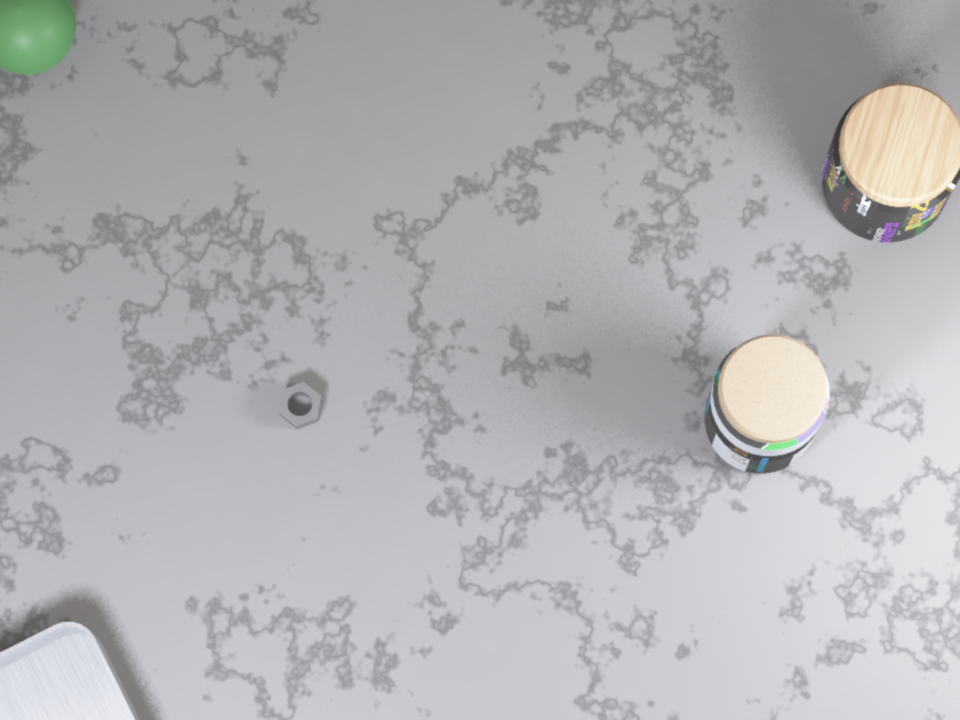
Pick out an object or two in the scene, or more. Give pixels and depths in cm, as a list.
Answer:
- jar [892, 163]: 205.2 cm

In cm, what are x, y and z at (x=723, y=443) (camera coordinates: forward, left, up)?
(207.0, -15.5, -5.3)

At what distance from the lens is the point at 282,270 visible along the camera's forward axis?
2148 mm

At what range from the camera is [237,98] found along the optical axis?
2.171 meters

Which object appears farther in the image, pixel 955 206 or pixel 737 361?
pixel 955 206

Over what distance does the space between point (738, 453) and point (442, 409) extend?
20.1 cm

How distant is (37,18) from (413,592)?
1.464ft

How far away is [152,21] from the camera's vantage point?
218.3cm

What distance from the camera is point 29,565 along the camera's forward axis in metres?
2.110

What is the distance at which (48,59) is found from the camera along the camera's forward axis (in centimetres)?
213.4

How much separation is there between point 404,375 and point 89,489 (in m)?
0.218

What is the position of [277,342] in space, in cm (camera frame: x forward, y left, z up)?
(213.8, 13.3, 1.2)

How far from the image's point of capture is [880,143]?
80.89 inches

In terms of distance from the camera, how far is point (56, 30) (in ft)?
6.973

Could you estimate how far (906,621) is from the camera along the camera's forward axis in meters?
2.097

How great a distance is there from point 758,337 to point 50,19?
20.04 inches
